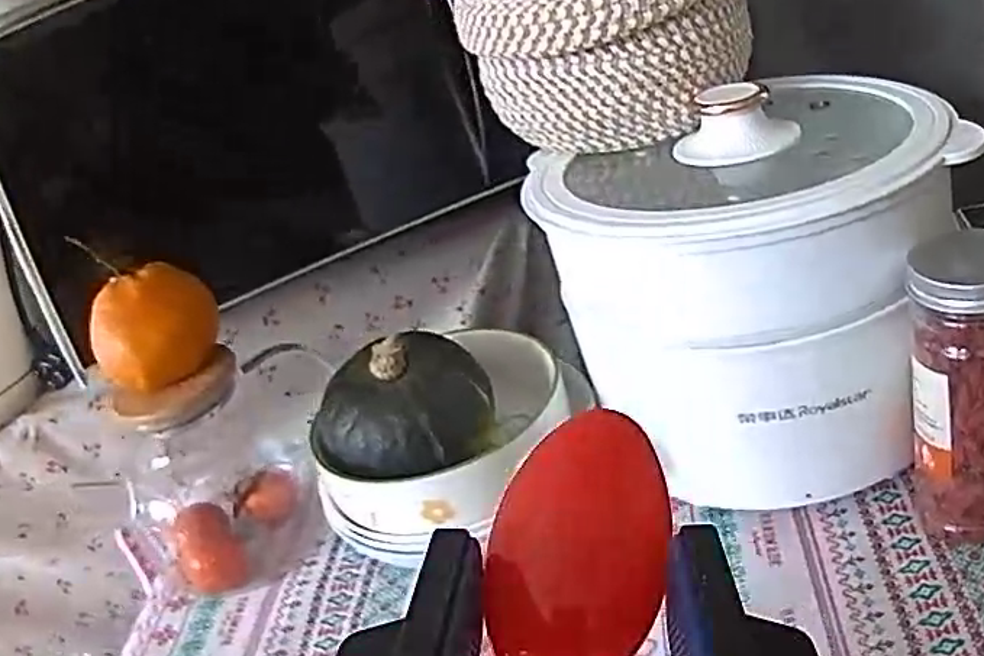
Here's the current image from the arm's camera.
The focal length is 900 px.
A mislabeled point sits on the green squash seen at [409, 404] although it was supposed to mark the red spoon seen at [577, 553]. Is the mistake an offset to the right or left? Left.
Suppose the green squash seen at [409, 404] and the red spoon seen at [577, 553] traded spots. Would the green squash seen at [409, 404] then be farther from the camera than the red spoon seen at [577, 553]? No.
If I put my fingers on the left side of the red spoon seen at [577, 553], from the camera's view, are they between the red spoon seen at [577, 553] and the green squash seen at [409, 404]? Yes.
